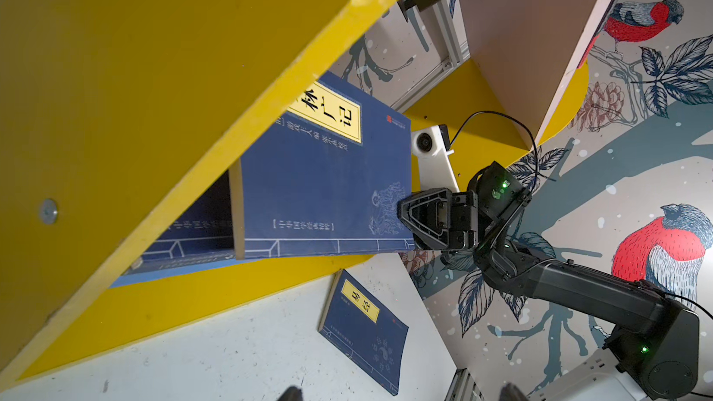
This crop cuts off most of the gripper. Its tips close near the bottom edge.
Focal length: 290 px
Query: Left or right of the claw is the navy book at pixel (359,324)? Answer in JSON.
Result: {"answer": "left"}
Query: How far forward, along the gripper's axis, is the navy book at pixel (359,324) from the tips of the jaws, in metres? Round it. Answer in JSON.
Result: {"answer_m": 0.32}
